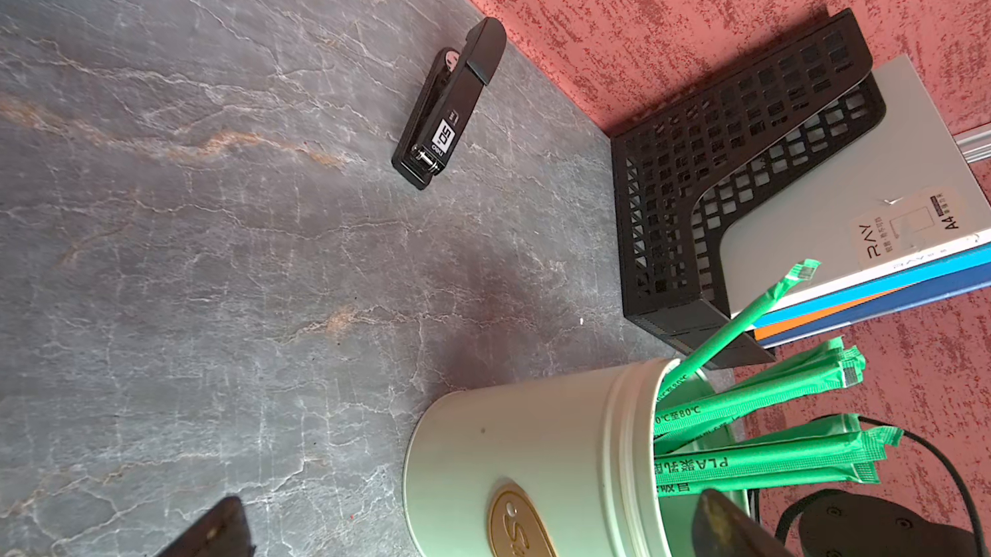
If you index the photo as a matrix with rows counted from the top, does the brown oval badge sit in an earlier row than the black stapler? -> No
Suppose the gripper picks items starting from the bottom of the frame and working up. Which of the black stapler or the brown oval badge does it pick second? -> The black stapler
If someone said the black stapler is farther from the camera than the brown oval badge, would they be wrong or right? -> Right
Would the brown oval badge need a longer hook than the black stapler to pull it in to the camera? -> No
